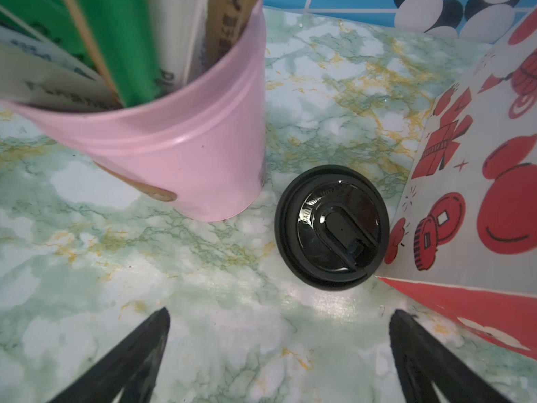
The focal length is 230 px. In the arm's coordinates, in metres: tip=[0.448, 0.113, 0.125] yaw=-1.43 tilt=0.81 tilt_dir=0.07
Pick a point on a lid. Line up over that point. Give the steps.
Lid: pixel (330, 226)
Going straight down, the gripper lands at: (264, 302)
Gap right in the image ≈ 0.044 m
Gap up in the image ≈ 0.049 m
Image right, in the arm's axes = (cos(yaw), sin(yaw)) = (cos(-1.43), sin(-1.43)) = (0.140, -0.990)
Image up, in the arm's axes = (-sin(yaw), cos(yaw)) = (0.990, 0.140)
Move = gap right × image right + gap up × image up = 0.044 × (0.140, -0.990) + 0.049 × (0.990, 0.140) = (0.055, -0.037) m
New position = tip + move = (0.448, 0.113) + (0.055, -0.037) = (0.503, 0.076) m
Distance to move = √(0.055² + (-0.037)²) = 0.066 m
Lined up already (within 0.02 m)? 0.066 ≥ 0.02, so no
